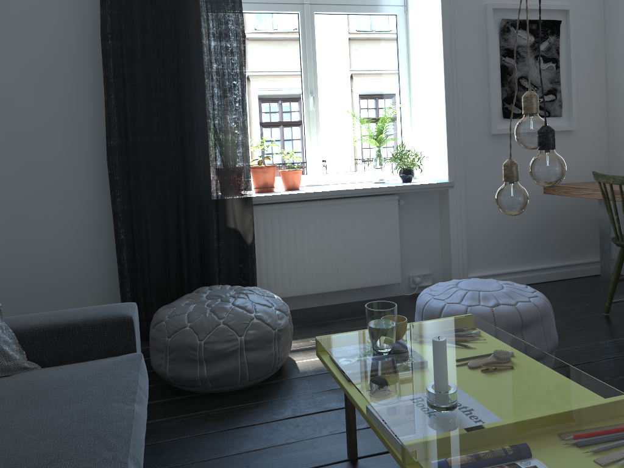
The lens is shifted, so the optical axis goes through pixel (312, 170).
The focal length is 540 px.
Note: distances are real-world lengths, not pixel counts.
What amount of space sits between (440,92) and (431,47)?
13.1 inches

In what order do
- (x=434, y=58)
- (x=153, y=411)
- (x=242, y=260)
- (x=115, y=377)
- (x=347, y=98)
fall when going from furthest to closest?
(x=347, y=98) > (x=434, y=58) > (x=242, y=260) > (x=153, y=411) > (x=115, y=377)

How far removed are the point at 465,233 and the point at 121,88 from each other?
93.5 inches

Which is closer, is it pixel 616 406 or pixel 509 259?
pixel 509 259

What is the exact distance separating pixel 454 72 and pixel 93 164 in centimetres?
235

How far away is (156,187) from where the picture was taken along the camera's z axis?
2998 mm

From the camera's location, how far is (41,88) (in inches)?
117

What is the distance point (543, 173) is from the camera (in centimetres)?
113

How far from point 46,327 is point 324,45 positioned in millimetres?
2699

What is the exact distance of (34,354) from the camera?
5.94ft

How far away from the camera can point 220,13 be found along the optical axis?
3.07 meters

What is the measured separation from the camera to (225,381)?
2281 mm

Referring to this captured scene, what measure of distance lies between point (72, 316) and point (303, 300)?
1816mm

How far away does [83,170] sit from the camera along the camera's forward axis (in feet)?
9.94

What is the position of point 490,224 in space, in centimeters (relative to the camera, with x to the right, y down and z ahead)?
(124, 38, 373)

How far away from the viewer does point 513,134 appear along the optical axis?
3.76 m

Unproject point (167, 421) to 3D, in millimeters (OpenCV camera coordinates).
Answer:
(-566, 987, 2107)

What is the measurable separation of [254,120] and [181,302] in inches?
62.5

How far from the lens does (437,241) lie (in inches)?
148

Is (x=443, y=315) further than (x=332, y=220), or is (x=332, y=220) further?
(x=332, y=220)

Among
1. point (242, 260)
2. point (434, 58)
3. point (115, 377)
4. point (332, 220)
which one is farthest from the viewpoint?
point (434, 58)

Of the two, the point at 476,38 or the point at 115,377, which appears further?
the point at 476,38

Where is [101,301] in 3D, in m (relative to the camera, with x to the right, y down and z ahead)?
(-1.21, 0.76, 3.07)
